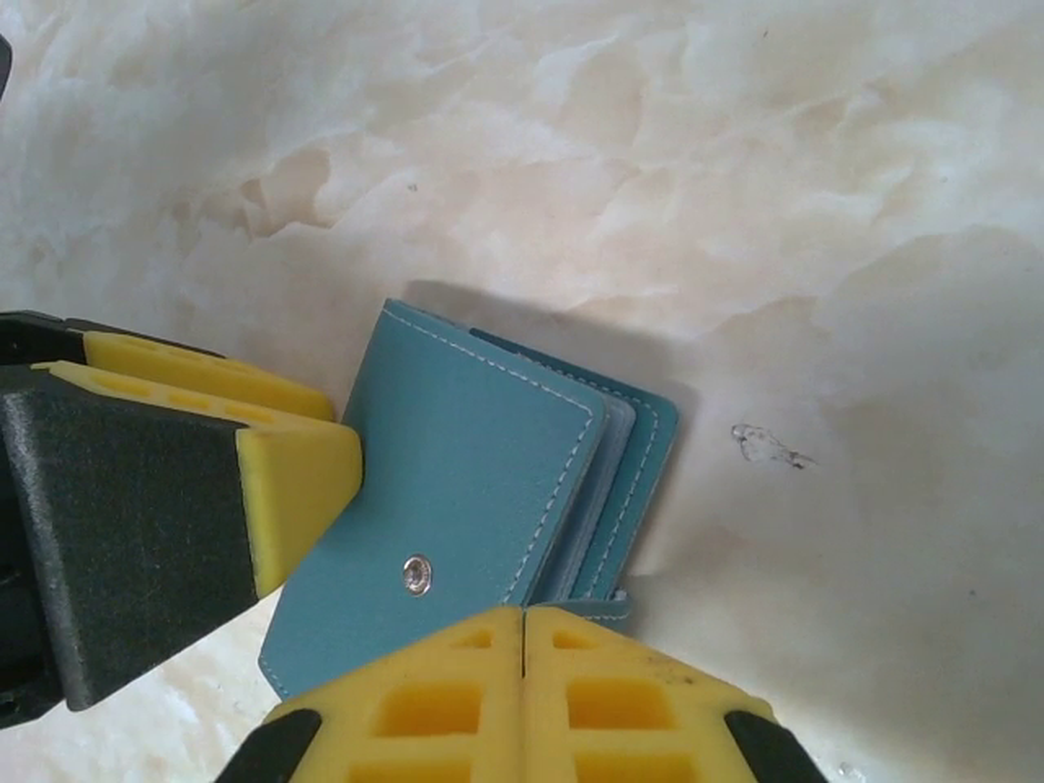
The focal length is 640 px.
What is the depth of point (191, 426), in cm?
11.3
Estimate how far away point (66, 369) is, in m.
0.119
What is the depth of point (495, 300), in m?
0.162
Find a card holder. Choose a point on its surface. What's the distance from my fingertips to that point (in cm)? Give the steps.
Where the fingertips would meet: at (526, 640), depth ≈ 9.3 cm
Card holder: at (516, 460), depth ≈ 12.9 cm
Ahead = object depth − fingertip depth = 12.9 − 9.3 = 3.6 cm
Right of the fingertips ≈ -0.2 cm
Down from the fingertips ≈ -2.3 cm
Straight-line distance = √(ahead² + right² + down²) = √(3.6² + (-0.2)² + (-2.3)²) = 4.3 cm
